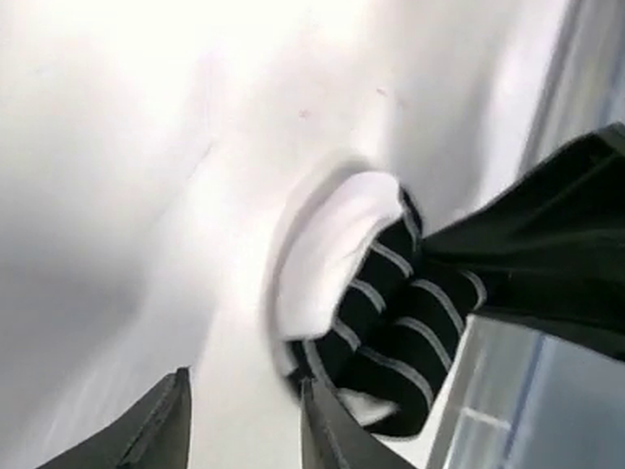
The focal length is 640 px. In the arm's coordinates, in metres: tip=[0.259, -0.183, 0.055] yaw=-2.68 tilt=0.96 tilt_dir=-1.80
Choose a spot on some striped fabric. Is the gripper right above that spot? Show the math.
Striped fabric: at (390, 343)
Spot straight below the gripper: (139, 349)
Gap right in the image ~ 0.089 m
Gap up in the image ~ -0.007 m
Image right, in the arm's axes = (cos(yaw), sin(yaw)) = (cos(-2.68), sin(-2.68)) = (-0.895, -0.445)
Image up, in the arm's axes = (-sin(yaw), cos(yaw)) = (0.445, -0.895)
Move = gap right * image right + gap up * image up = 0.089 * (-0.895, -0.445) + (-0.007) * (0.445, -0.895) = (-0.083, -0.033) m
Target = tip + move = (0.259, -0.183) + (-0.083, -0.033) = (0.176, -0.216) m
Distance to move = sqrt((-0.083)**2 + (-0.033)**2) = 0.089 m
Lined up (within 0.02 m)? 0.089 >= 0.02, so no
